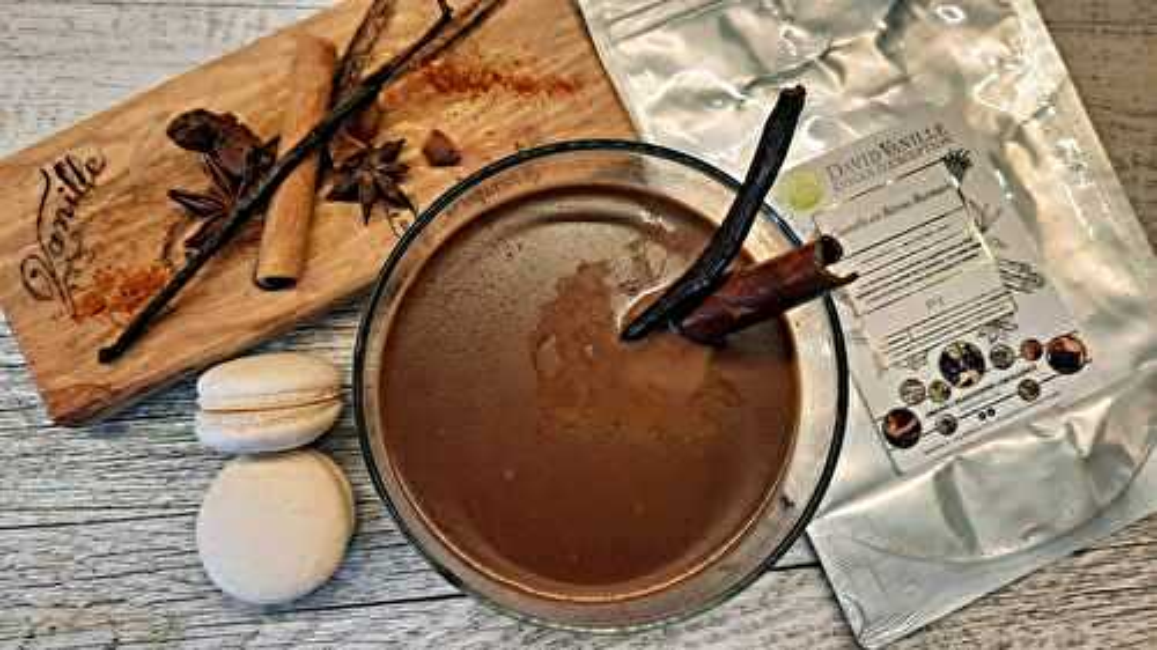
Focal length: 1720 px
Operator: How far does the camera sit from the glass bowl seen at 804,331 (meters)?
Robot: 0.46 meters
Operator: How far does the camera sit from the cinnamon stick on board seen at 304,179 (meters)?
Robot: 0.49 meters
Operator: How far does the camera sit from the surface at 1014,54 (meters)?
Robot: 0.53 meters
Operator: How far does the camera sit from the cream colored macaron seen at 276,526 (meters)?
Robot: 0.48 meters
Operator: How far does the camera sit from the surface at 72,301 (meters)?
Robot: 0.49 meters
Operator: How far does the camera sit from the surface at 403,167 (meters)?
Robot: 0.50 meters
